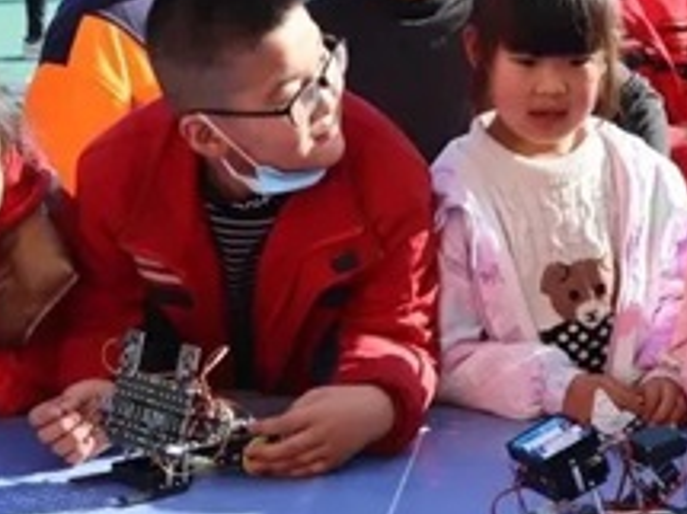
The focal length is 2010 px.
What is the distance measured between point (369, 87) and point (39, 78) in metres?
0.56

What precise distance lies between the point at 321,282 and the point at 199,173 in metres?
0.23

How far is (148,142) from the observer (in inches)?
111

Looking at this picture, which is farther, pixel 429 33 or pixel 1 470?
pixel 429 33

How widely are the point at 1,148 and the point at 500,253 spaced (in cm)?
73

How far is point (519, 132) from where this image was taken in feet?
9.84

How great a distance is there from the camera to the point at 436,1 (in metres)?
3.43

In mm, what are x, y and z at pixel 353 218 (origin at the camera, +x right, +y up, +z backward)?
(13, 53, -2790)

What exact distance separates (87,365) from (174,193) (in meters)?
0.29

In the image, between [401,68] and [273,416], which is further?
[401,68]

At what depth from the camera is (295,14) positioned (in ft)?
8.97

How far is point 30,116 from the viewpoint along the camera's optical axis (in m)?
3.45

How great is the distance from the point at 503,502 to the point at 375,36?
1161 millimetres

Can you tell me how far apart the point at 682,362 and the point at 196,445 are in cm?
68

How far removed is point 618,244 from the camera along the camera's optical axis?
297cm

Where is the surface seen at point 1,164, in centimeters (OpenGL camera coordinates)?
(-49, 13, -291)

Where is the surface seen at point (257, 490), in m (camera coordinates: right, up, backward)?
(-0.11, -0.29, -2.59)

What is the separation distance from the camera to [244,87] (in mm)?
2709

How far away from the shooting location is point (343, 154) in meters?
2.81

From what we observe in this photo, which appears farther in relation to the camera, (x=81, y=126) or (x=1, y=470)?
(x=81, y=126)

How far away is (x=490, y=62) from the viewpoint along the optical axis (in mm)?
3028
